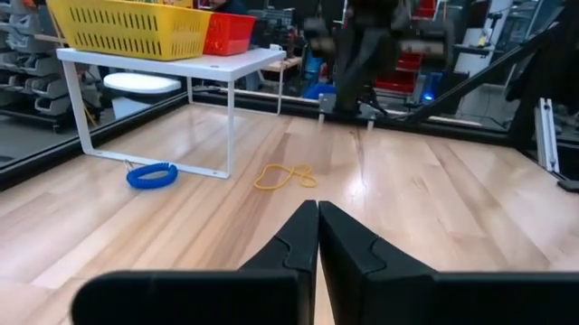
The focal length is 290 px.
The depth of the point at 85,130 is 40 centimeters.
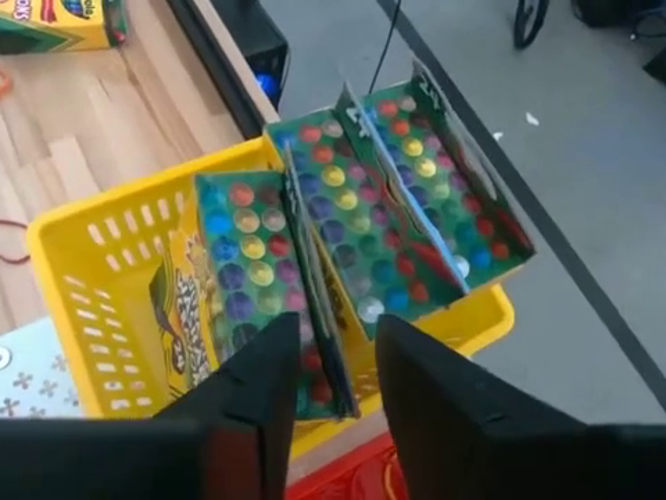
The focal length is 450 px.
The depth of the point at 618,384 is 132 centimeters.
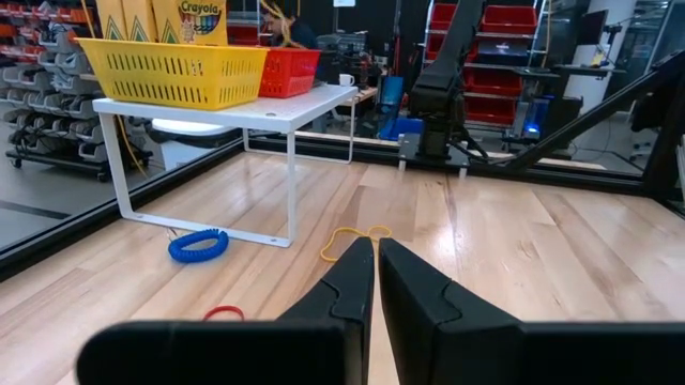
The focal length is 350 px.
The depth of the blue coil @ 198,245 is 36 centimeters.
